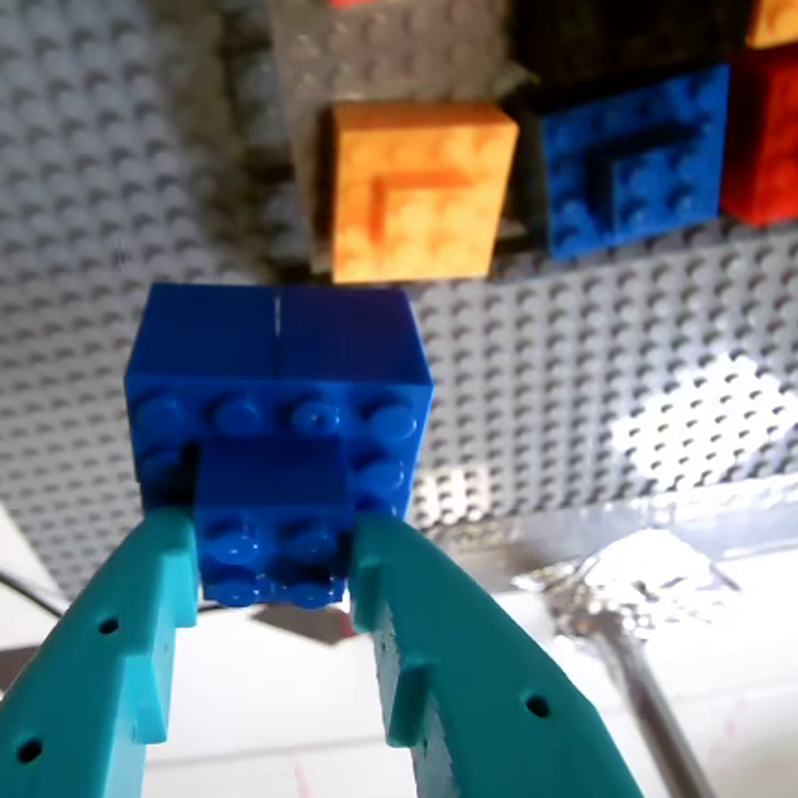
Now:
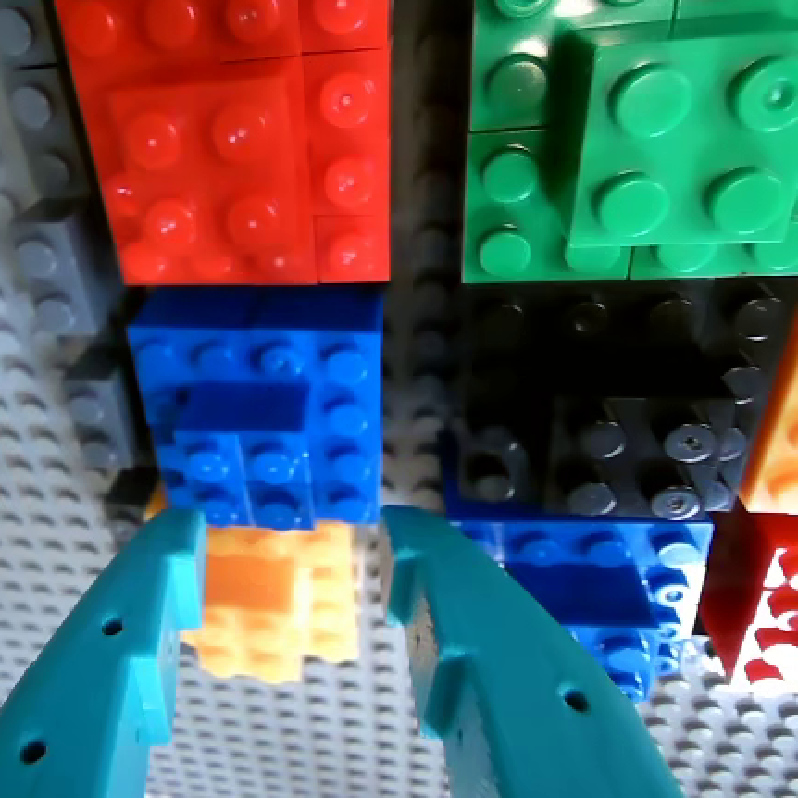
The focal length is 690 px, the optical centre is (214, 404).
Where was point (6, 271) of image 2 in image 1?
[141, 7]
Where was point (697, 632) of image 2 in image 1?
[712, 216]
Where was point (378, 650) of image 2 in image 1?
[458, 336]
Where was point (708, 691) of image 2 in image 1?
[716, 296]
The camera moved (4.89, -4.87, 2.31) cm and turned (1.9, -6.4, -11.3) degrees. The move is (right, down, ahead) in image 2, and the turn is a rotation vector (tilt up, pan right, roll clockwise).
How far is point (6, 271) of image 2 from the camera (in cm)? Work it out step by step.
Match in image 1: (141, 7)
Lens distortion: small
With the camera's turn undone = (141, 7) rotated by (-1.9, 6.4, 11.3) degrees = (294, 38)
Shift in x = 294 - 6 = 288 px
Pixels from centre = 294 - 214 = 80 px
Depth = (focal length × move right - pixels from centre × move ahead) / shift = (690 × 4.89 - 80 × 2.31) / 288 = (3374.1 - 184.8) / 288 = 3189.3 / 288 = 11.1 cm
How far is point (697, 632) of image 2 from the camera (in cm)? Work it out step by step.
Match in image 1: (712, 216)
Lens distortion: too large to triangulate
Depth ≈ 11.4 cm
